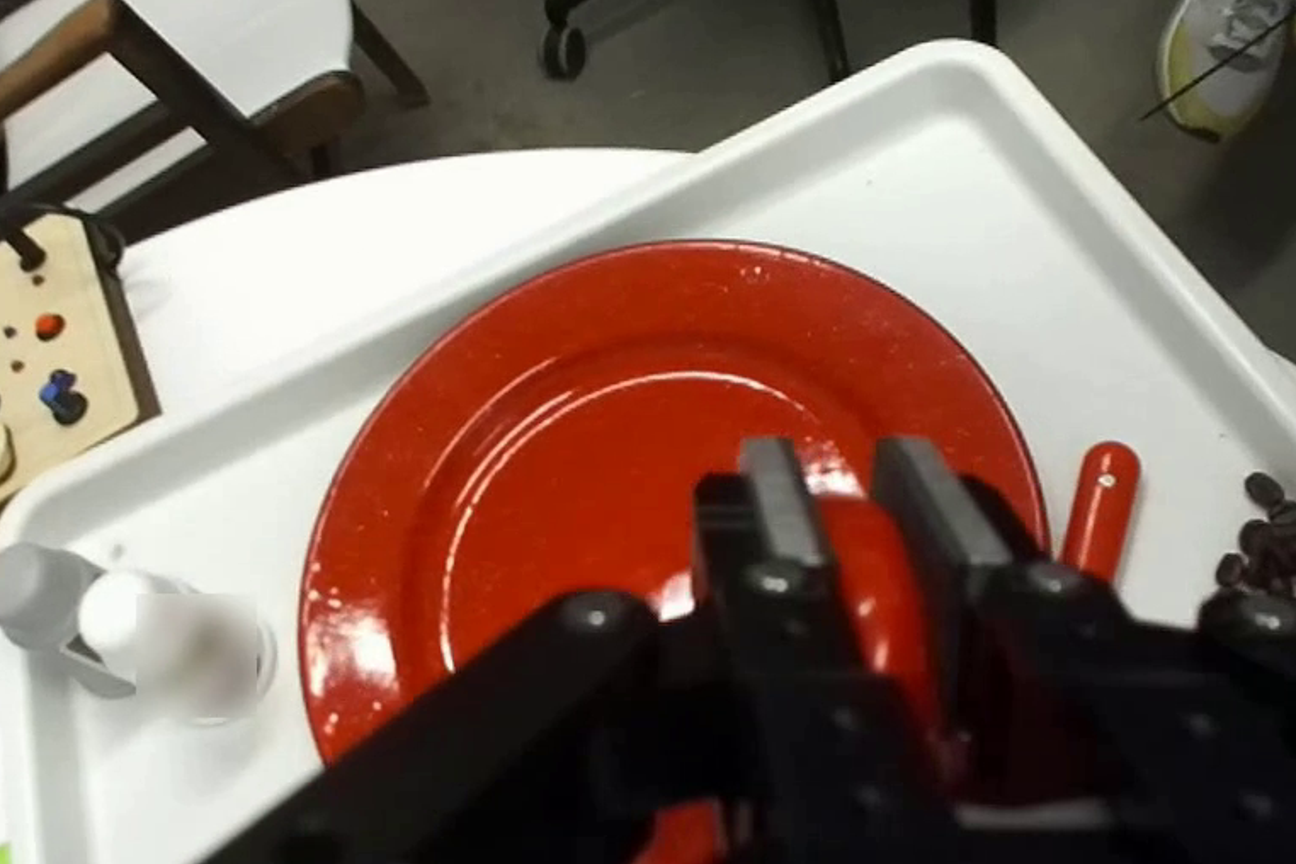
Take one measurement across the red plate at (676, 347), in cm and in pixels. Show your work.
True size ~ 25.2 cm
Edge pixels: (310, 555), (965, 353)
Apparent size = sqrt((965 - 310)**2 + (555 - 353)**2) = 685 px
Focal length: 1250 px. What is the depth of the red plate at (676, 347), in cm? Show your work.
Distance from the camera = focal length * true size / apparent size = 1250 * 25.2 / 685 = 46.0 cm
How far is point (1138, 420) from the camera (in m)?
0.428
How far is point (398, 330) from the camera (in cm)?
51.1
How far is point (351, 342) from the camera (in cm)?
51.0
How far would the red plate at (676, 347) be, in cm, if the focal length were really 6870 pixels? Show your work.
Distance from the camera = focal length * true size / apparent size = 6870 * 25.2 / 685 = 252.7 cm
